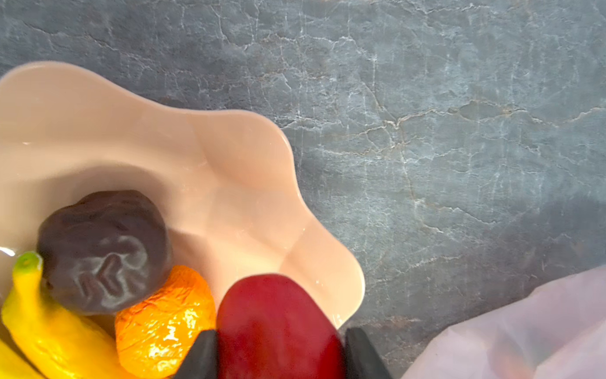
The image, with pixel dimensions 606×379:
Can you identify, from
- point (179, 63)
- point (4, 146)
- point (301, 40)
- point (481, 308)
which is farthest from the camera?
point (481, 308)

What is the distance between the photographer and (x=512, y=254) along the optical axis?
324 millimetres

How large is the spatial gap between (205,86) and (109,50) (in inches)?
2.39

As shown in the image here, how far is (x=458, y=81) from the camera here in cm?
27.4

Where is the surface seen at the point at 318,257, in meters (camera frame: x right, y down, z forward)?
(0.009, 0.039, 0.185)

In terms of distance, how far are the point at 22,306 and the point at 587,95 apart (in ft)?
1.64

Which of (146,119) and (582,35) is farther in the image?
(582,35)

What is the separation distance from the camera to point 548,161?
1.078 ft

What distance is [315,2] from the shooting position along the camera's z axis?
21.7 cm

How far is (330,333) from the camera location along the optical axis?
0.08 m

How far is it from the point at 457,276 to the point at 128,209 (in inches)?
11.35

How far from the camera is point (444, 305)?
0.30 meters

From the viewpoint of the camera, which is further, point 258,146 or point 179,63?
point 179,63

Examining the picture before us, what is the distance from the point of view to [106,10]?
0.548 ft

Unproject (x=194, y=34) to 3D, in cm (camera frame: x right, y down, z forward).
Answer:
(-7.3, -9.7, 18.8)

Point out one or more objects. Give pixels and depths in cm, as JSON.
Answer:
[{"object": "dish", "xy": [123, 139], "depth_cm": 14.5}]

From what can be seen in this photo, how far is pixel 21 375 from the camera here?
138mm
